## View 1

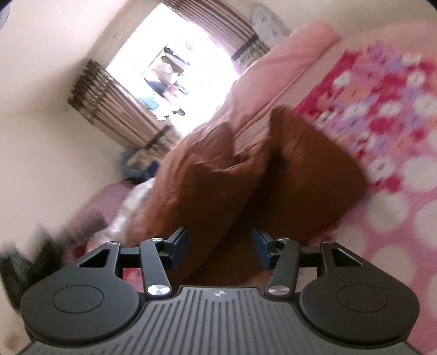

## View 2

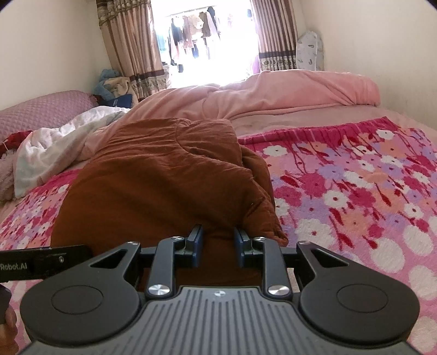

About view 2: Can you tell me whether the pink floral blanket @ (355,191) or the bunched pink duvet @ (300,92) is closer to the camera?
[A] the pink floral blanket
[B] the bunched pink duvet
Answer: A
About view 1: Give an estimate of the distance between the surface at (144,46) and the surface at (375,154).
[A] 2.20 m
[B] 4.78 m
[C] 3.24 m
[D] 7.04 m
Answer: C
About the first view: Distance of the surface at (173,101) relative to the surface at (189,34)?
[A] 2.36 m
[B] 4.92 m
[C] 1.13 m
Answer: C
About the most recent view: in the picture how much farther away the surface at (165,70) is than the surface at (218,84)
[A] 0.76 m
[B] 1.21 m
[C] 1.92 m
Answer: B
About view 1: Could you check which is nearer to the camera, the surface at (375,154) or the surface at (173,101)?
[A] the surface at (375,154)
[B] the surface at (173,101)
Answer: A
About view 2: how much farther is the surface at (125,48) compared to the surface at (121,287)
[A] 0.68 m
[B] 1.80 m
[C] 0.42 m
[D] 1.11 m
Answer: B
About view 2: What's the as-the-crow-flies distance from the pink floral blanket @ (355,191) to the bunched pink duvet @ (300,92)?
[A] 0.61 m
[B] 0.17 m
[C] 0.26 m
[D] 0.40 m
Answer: A
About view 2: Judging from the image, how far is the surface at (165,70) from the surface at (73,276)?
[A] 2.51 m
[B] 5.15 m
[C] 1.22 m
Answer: A
